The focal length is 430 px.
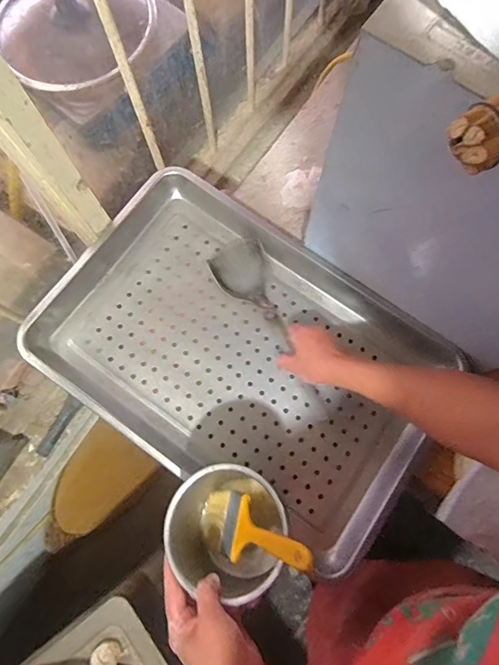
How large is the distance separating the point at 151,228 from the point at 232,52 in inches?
17.02

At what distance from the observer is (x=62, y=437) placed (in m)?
0.860

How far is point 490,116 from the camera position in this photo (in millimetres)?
276

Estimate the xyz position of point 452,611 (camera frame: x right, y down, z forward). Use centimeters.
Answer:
(16.3, 22.5, 35.0)

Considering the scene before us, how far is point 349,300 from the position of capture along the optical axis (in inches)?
28.34

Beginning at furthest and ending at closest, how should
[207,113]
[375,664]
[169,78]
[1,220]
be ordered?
[1,220], [207,113], [169,78], [375,664]

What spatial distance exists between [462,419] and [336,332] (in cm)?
30.5

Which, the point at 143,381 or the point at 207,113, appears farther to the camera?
the point at 207,113

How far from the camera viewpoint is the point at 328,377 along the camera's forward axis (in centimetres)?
56.6

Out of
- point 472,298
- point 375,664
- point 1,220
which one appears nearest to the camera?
point 375,664

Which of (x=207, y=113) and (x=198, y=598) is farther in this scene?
(x=207, y=113)

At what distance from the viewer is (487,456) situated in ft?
1.391

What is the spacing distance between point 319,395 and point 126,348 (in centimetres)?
31.8

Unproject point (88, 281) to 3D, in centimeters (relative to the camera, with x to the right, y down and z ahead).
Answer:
(-26.5, -8.5, 71.9)

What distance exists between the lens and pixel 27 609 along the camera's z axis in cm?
120.1

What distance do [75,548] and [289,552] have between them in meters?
1.116

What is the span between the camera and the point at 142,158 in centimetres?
82.2

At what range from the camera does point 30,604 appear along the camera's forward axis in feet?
3.958

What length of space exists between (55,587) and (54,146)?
125.7cm

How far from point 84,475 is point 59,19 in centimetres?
100.2

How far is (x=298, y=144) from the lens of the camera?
0.811 metres

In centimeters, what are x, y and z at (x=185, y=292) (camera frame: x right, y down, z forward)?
(-10.7, -6.6, 72.7)
